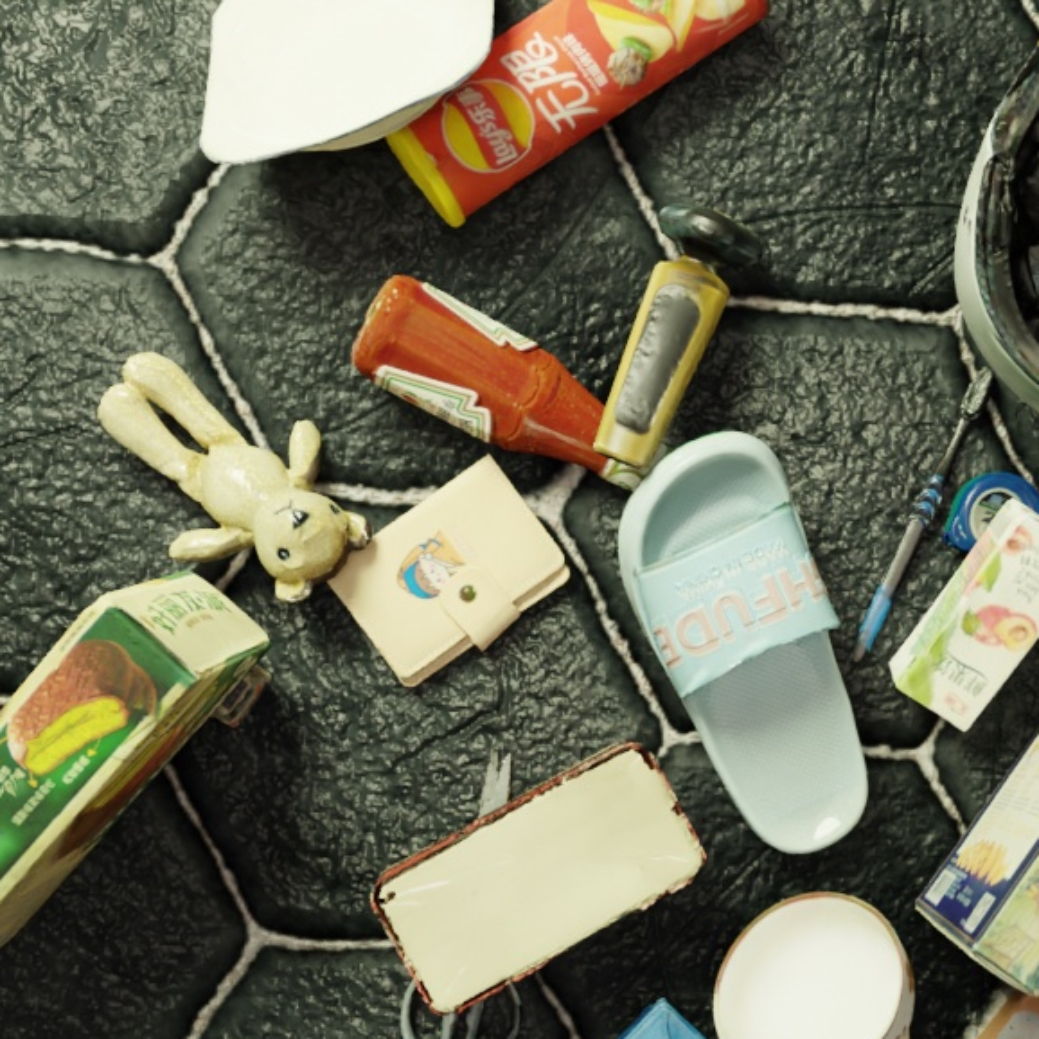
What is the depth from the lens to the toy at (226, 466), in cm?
88.5
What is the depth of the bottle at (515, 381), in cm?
90.7
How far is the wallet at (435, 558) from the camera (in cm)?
92.0
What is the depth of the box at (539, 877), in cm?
89.4
